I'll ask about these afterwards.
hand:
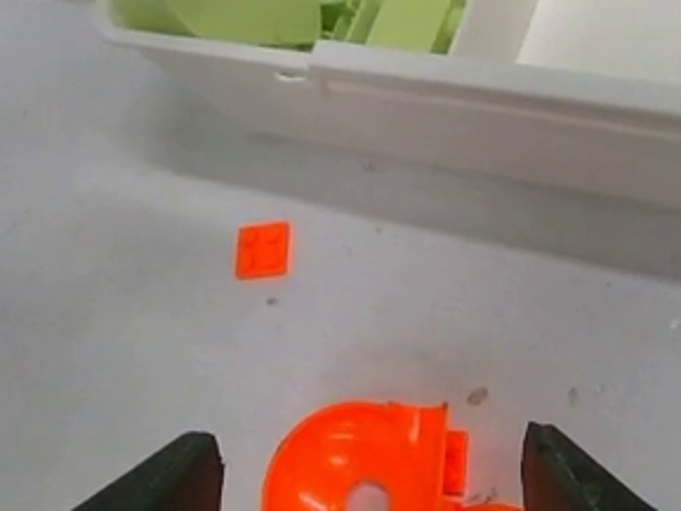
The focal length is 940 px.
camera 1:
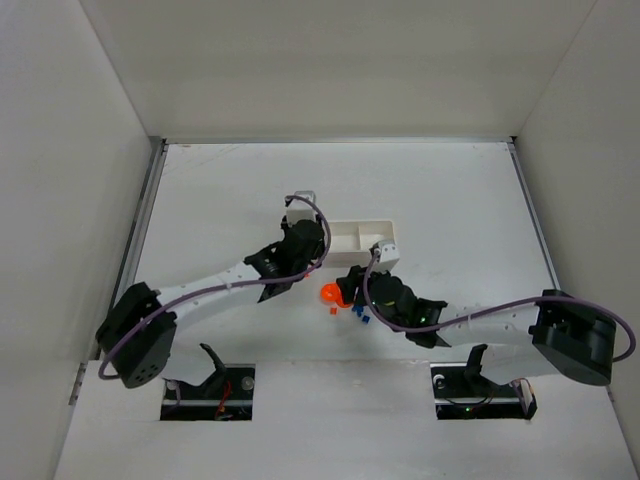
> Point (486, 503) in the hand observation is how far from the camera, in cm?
Approximately 22.6 cm
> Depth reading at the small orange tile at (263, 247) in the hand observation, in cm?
Approximately 28.2 cm
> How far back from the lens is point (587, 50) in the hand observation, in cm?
Approximately 25.7 cm
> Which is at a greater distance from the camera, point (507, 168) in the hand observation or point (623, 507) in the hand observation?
Point (507, 168) in the hand observation
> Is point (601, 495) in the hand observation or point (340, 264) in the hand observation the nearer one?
Point (601, 495) in the hand observation
